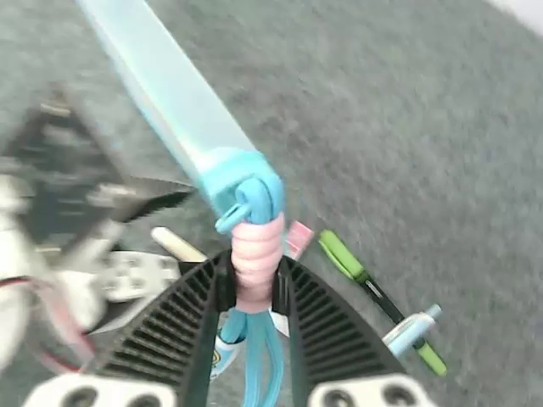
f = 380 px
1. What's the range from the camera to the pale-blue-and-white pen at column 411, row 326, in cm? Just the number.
29.8
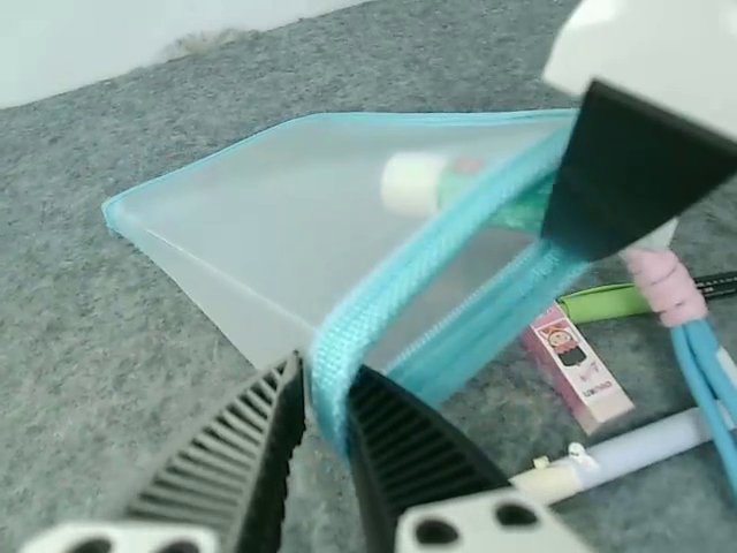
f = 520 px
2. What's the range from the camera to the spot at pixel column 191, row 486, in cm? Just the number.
8.3
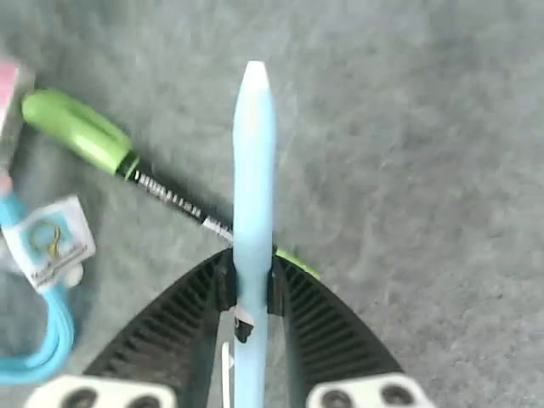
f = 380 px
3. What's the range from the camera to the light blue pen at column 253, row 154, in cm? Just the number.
10.3
